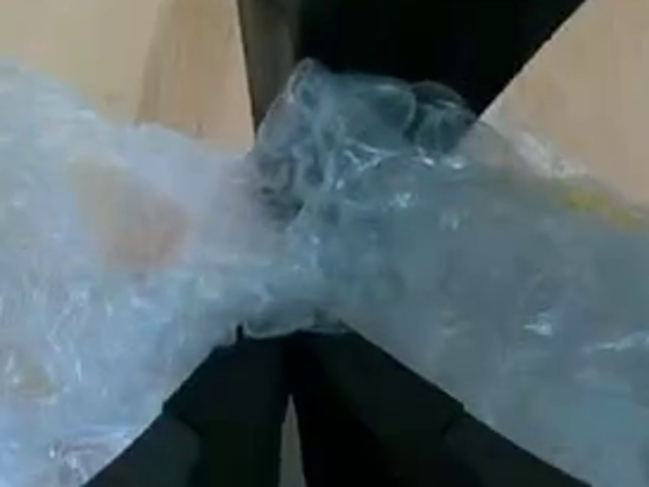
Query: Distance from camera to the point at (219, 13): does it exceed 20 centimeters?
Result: Yes
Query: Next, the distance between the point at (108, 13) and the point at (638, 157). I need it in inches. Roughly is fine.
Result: 7 inches
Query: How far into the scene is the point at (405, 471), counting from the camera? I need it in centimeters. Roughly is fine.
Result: 6 centimeters
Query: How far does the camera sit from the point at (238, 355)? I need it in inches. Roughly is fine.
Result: 3 inches
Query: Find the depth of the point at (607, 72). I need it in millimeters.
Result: 290 millimeters
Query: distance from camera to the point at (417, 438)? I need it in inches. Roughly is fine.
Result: 3 inches
